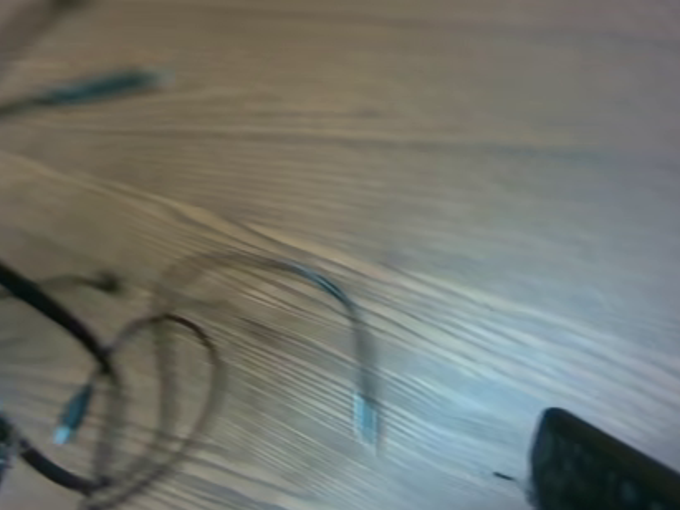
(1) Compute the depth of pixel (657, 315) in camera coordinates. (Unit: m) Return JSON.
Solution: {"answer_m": 0.340}
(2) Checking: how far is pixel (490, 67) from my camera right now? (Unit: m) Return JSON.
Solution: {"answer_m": 0.422}
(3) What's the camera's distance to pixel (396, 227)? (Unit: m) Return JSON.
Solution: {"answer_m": 0.400}
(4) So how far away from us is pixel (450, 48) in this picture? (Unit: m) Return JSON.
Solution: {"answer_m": 0.436}
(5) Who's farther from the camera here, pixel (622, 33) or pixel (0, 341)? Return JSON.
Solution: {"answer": "pixel (0, 341)"}
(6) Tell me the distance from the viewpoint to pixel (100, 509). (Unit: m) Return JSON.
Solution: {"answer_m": 0.390}
